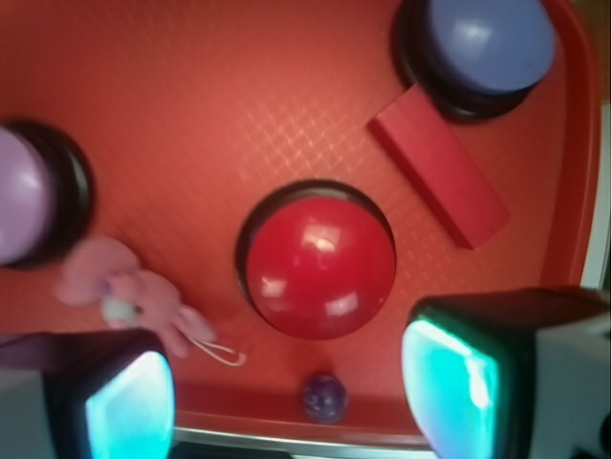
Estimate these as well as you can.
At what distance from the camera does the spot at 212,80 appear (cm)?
About 17.2 cm.
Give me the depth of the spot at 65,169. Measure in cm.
Maybe 15.6 cm.
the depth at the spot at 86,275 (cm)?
Somewhere near 14.0 cm.
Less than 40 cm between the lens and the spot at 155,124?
Yes.
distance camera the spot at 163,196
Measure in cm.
Roughly 17.7 cm.
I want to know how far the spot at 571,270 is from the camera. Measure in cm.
I'd say 17.6 cm.
